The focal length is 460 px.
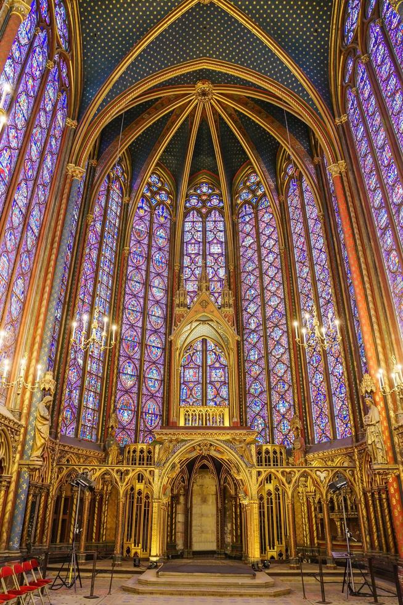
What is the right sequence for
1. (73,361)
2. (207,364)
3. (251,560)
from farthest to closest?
1. (207,364)
2. (73,361)
3. (251,560)

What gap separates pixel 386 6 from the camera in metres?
13.8

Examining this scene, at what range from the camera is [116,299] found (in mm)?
21641

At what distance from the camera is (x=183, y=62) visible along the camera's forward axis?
2006cm

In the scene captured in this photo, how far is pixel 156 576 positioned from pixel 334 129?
16.0 m

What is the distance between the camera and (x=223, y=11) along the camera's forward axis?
61.2 ft

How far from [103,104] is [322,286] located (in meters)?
11.7

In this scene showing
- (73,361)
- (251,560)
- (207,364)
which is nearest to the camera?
(251,560)

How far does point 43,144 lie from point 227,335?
31.5ft

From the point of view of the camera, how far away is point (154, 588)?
1091 cm

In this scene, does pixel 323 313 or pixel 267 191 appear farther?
pixel 267 191

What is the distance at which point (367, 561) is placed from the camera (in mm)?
11000

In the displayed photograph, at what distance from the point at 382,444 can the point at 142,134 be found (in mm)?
19201

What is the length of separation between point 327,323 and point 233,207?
10040mm

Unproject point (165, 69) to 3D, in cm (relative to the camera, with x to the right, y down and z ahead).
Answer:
(-155, -1000, 1984)

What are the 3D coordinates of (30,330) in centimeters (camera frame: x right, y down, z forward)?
(-506, 83, 1366)

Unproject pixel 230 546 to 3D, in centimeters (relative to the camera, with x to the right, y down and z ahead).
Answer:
(109, 908, 1719)

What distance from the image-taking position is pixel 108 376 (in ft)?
65.4

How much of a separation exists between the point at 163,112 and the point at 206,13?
5.10 metres

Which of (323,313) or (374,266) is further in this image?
(323,313)

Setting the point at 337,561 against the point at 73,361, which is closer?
the point at 337,561

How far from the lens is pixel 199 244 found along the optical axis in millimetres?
25453

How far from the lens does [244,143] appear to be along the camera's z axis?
2411 centimetres
